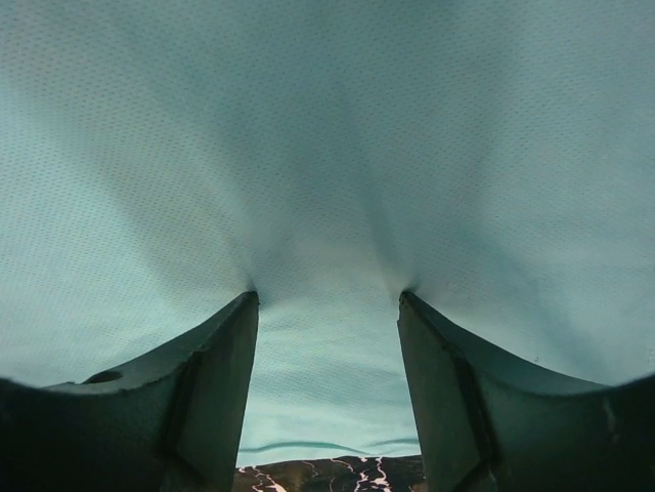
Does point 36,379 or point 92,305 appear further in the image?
point 36,379

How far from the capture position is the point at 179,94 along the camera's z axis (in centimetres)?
10.6

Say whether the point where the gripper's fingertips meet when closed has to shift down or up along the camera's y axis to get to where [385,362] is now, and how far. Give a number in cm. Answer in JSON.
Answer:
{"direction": "down", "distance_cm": 2.9}

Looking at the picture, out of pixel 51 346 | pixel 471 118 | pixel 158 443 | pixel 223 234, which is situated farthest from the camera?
pixel 51 346

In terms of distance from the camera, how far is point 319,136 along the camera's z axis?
0.113 meters

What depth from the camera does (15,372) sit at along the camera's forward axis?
178mm

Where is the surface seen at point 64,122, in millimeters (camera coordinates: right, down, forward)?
(-74, -35, 110)

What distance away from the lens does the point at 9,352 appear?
0.554ft

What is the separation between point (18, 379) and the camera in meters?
0.181

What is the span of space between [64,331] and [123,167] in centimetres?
8.5

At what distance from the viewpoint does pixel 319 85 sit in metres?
0.105

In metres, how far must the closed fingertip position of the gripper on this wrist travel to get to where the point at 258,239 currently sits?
0.036

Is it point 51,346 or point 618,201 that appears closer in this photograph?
point 618,201

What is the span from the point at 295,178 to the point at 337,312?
0.189 feet

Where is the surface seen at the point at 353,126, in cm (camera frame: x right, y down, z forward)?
(0.6, -3.4, 11.1)

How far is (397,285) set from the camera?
0.146 metres

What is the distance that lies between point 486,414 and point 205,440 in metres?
0.059

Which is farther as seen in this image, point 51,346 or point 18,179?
point 51,346

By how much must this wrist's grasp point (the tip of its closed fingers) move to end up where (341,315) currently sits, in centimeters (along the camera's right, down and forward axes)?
(0.6, 0.6, 0.5)

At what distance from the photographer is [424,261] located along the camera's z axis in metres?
0.139

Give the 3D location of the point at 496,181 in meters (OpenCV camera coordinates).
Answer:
(0.050, -0.021, 0.121)

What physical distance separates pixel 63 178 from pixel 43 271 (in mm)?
42

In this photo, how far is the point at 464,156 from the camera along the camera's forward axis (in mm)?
116

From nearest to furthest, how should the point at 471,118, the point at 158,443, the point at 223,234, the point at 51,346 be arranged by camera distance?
the point at 158,443 < the point at 471,118 < the point at 223,234 < the point at 51,346

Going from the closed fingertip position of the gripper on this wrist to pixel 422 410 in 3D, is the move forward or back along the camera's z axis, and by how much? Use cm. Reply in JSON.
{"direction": "back", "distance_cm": 3.7}

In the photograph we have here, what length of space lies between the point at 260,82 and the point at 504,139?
0.069 m

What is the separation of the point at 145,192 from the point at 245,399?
0.235 feet
